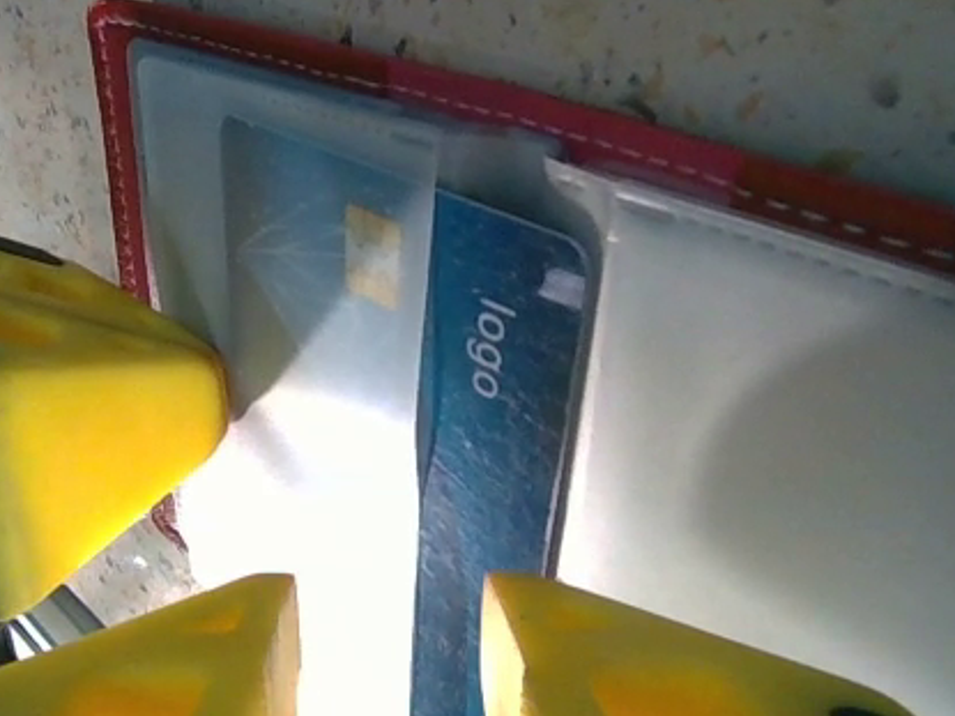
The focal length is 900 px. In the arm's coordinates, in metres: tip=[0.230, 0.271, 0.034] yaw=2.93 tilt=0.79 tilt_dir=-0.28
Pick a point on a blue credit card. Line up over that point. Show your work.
Blue credit card: pixel (486, 482)
Where the gripper would land: (489, 543)
Gap right in the image: about -0.001 m
Gap up in the image: about 0.008 m
Image right, in the arm's axes = (cos(yaw), sin(yaw)) = (cos(2.93), sin(2.93)) = (-0.978, 0.210)
Image up, in the arm's axes = (-sin(yaw), cos(yaw)) = (-0.210, -0.978)
Move = gap right * image right + gap up * image up = -0.001 * (-0.978, 0.210) + 0.008 * (-0.210, -0.978) = (-0.001, -0.008) m
New position = tip + move = (0.230, 0.271) + (-0.001, -0.008) = (0.229, 0.263) m
Length of the move = sqrt((-0.001)^2 + (-0.008)^2) = 0.008 m
Lined up to begin with (within 0.02 m)? 0.008 < 0.02, so yes
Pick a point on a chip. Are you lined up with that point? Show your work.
Chip: pixel (373, 256)
Where the gripper would land: (489, 543)
Gap right in the image: about -0.017 m
Gap up in the image: about 0.031 m
Image right, in the arm's axes = (cos(yaw), sin(yaw)) = (cos(2.93), sin(2.93)) = (-0.978, 0.210)
Image up, in the arm's axes = (-sin(yaw), cos(yaw)) = (-0.210, -0.978)
Move = gap right * image right + gap up * image up = -0.017 * (-0.978, 0.210) + 0.031 * (-0.210, -0.978) = (0.010, -0.034) m
New position = tip + move = (0.230, 0.271) + (0.010, -0.034) = (0.240, 0.237) m
Length of the move = sqrt(0.010^2 + (-0.034)^2) = 0.035 m
Lined up (within 0.02 m)? 0.035 >= 0.02, so no
